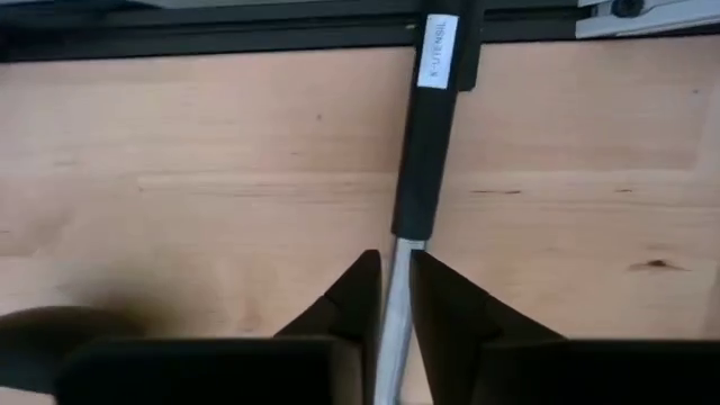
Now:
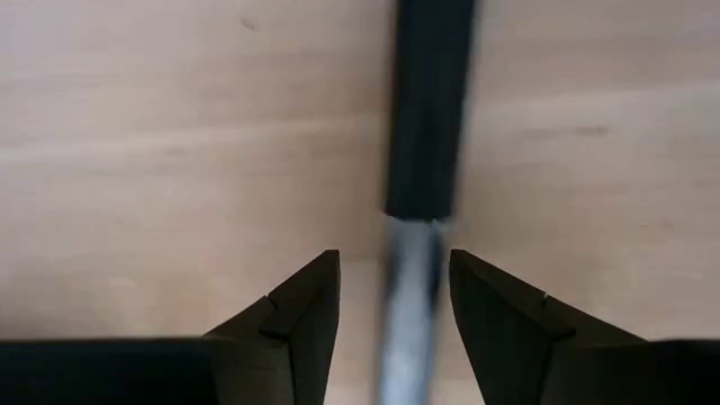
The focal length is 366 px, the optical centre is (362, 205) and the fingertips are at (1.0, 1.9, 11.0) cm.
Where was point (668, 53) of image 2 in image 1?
[558, 154]
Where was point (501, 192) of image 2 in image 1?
[457, 224]
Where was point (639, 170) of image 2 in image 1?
[539, 217]
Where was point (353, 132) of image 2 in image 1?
[374, 182]
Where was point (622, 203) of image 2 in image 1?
[529, 234]
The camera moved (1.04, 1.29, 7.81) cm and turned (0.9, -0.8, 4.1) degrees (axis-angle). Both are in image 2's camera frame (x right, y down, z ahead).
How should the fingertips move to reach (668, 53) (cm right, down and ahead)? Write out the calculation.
Same point in image 1: (558, 154)
Lens distortion: small
With the camera's turn undone = (558, 154) rotated by (-0.9, 0.8, -4.1) degrees = (560, 145)
Shift in x = 560 - 668 = -108 px
Pixels from centre = 560 - 362 = 198 px
Depth = (focal length · move right - pixels from centre · move ahead) / shift = (366 · 1.04 - 198 · 7.81) / (-108) = (380.64 - 1546.38) / (-108) = -1165.74 / (-108) = 10.8 cm
Right of the camera ≈ 9.2 cm
Down from the camera ≈ -4.6 cm
From the fingertips = (right, down, depth) - fingertips = (9.2, -4.6, 10.8) - (1.0, 1.9, 11.0) = (8.2, -6.5, -0.2) cm
Between the fingers? no
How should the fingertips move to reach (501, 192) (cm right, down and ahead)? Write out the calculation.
Same point in image 1: (457, 224)
Lens distortion: small
With the camera's turn undone = (457, 224) rotated by (-0.9, 0.8, -4.1) degrees = (464, 223)
Shift in x = 464 - 501 = -37 px
Pixels from centre = 464 - 362 = 102 px
Depth = (focal length · move right - pixels from centre · move ahead) / shift = (366 · 1.04 - 102 · 7.81) / (-37) = (380.64 - 796.62) / (-37) = -415.98 / (-37) = 11.2 cm
Right of the camera = (x - centre x) · depth / focal length = (501 - 362) · 11.2 / 366 = 4.3 cm
Down from the camera = (y - centre y) · depth / focal length = (192 - 205) · 11.2 / 366 = -0.4 cm
From the fingertips = (right, down, depth) - fingertips = (4.3, -0.4, 11.2) - (1.0, 1.9, 11.0) = (3.3, -2.3, 0.2) cm
Between the fingers? no
